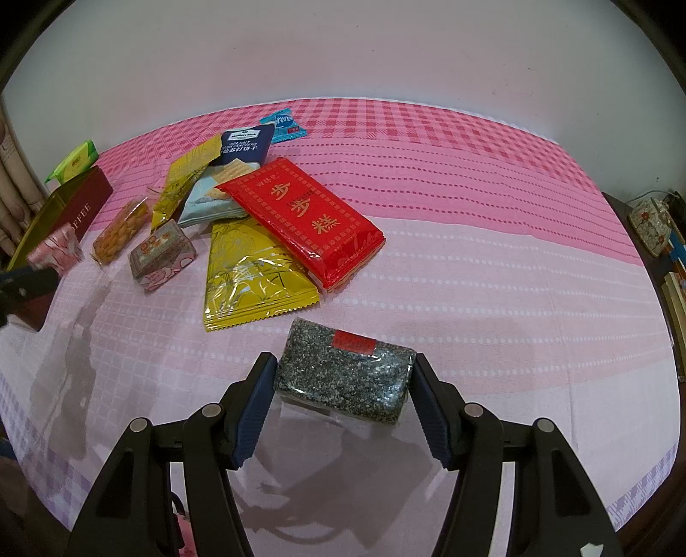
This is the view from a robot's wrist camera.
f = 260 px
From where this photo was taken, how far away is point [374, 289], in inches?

6.4 inches

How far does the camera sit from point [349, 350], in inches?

4.4 inches

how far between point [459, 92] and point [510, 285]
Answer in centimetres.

37.3 centimetres

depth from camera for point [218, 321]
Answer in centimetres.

14.8 centimetres

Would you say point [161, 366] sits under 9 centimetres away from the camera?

no

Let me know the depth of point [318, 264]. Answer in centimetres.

14.5 centimetres

